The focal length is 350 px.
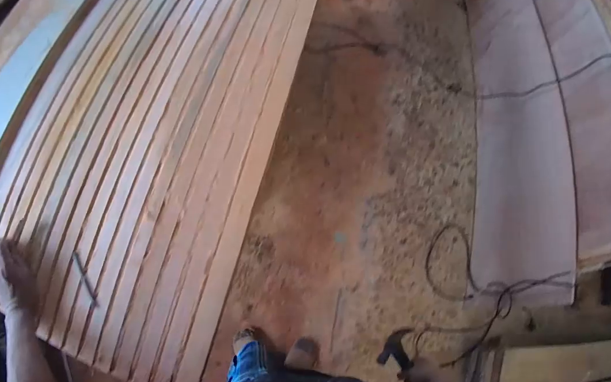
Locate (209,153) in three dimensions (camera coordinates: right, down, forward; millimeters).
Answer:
(-154, -61, 554)

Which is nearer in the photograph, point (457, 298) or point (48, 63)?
point (48, 63)

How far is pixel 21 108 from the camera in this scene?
20.65 inches

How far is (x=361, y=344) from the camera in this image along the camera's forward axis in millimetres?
1215

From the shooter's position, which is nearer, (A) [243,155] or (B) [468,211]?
(A) [243,155]

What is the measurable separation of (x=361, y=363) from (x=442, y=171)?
847mm

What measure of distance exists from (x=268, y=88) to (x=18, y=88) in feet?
1.733

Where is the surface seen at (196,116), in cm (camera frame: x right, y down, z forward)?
(-18.3, -12.5, 56.9)

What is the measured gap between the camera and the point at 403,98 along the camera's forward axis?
5.135 ft

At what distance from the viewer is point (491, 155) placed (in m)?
1.406

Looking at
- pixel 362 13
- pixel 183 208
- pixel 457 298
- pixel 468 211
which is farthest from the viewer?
pixel 362 13

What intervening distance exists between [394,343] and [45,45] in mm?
1061

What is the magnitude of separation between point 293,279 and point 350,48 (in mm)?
1181

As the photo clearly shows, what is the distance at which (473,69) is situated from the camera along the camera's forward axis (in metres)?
1.648

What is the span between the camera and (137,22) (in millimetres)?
619

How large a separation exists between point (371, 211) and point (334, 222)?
0.156 m

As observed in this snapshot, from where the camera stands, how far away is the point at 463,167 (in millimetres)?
1469

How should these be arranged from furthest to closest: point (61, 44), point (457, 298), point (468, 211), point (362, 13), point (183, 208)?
point (362, 13), point (468, 211), point (457, 298), point (61, 44), point (183, 208)

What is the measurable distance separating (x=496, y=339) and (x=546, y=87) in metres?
1.046

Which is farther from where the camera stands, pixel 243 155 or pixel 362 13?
pixel 362 13

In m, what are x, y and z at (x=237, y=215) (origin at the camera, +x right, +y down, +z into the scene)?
(-0.103, 0.038, 0.535)

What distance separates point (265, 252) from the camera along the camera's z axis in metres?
1.398

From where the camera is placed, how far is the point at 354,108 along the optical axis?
158.0cm
